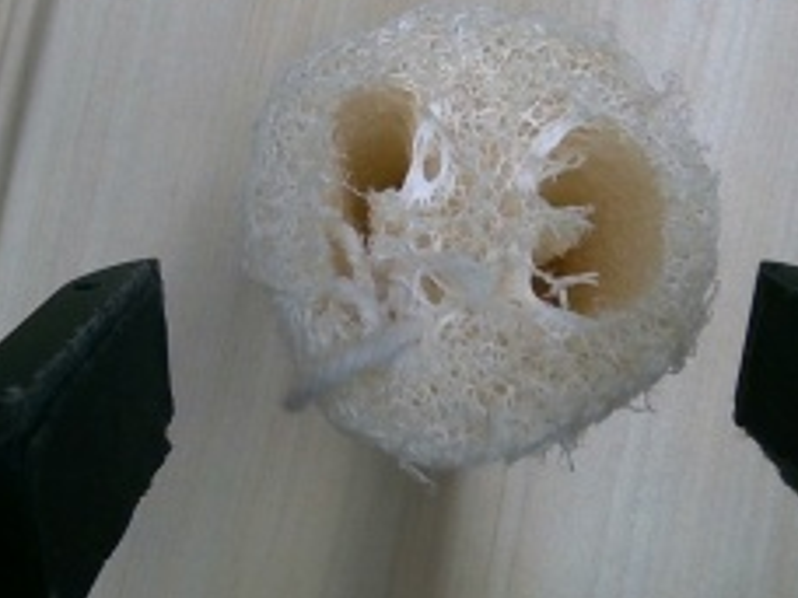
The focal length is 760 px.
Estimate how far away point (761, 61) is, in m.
0.176
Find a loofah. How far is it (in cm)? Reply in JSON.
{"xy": [484, 211], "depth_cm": 9.5}
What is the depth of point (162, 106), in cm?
17.4
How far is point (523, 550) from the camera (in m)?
0.168
